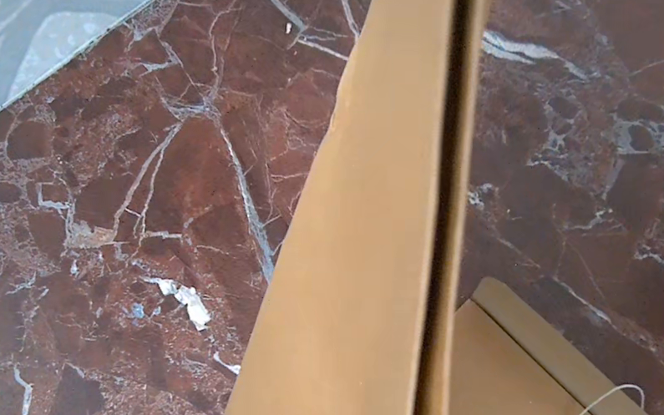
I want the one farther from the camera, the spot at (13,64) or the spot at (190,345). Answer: the spot at (13,64)
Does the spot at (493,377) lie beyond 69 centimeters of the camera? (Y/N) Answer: N
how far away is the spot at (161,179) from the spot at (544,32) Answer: 29.2 centimeters
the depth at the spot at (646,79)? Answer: 40.0 centimeters
